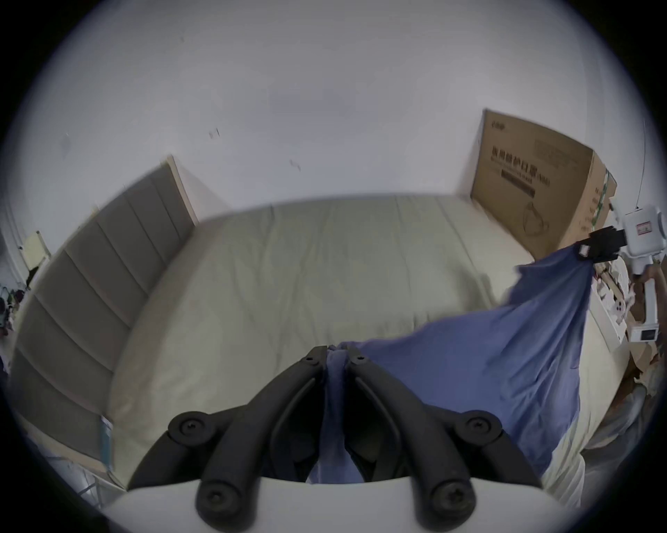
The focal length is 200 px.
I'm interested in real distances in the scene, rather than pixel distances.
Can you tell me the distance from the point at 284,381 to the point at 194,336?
1.552 ft

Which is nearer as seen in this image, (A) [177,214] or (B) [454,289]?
(B) [454,289]

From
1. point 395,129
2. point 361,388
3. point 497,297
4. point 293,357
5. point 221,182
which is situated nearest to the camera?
point 361,388

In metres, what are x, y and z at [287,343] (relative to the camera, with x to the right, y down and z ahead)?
(-0.096, 0.157, 0.384)

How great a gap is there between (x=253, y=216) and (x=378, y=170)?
0.60 meters

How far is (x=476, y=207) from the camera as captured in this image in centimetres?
78.2

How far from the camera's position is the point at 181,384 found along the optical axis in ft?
0.99

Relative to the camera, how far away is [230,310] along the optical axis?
451mm

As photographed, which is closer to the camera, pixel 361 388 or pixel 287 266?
pixel 361 388

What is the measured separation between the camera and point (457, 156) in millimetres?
754

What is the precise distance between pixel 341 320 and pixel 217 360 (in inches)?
11.47

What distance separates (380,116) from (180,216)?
0.99 meters

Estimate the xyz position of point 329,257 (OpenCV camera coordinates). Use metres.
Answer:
(-0.012, -0.027, 0.565)

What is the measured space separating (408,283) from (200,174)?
98.7 centimetres

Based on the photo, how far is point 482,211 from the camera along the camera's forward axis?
75.1cm

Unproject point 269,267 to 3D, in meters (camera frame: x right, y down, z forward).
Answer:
(-0.187, 0.001, 0.553)

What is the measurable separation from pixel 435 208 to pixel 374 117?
0.47 meters

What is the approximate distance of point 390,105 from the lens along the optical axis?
0.61 m

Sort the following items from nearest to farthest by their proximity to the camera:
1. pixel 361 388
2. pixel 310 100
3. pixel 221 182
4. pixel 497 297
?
pixel 361 388, pixel 497 297, pixel 310 100, pixel 221 182

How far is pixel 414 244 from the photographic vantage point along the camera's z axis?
58.6 centimetres

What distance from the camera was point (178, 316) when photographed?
0.44 metres

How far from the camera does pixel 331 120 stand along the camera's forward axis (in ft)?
2.15

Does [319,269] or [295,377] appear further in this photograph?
[319,269]
